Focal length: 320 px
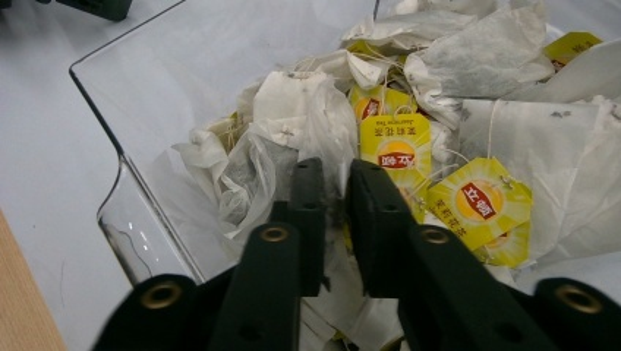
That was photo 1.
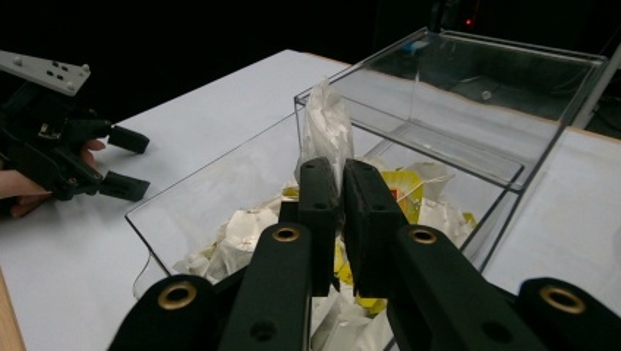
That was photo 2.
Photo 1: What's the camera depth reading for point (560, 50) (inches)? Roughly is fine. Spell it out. five inches
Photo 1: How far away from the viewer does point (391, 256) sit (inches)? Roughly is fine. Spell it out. three inches
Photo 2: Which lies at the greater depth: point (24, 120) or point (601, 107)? point (601, 107)
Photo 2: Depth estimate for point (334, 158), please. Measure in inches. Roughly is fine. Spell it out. four inches
